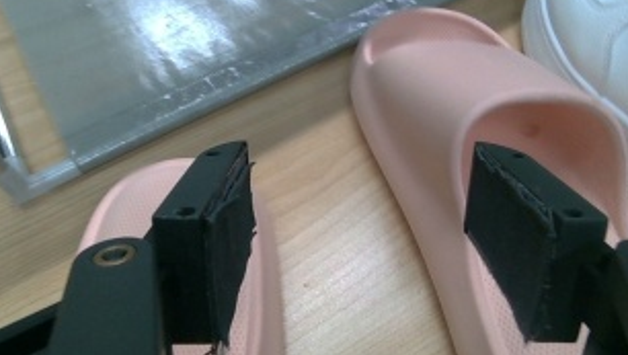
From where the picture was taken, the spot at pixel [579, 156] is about 8.5 in away.
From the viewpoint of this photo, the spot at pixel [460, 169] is 7.1 in away.
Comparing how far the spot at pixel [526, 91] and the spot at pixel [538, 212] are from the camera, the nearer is the spot at pixel [538, 212].
